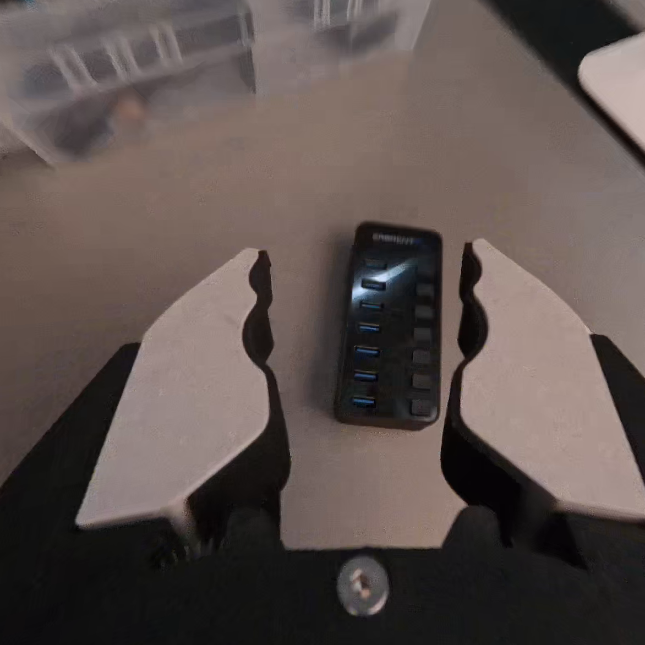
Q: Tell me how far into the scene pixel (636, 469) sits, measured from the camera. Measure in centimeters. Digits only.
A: 6.4
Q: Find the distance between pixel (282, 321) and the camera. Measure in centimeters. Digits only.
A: 24.9
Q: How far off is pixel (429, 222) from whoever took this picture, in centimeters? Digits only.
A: 27.3
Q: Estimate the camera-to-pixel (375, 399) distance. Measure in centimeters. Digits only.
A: 21.4
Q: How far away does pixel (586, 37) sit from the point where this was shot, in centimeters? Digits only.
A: 33.6
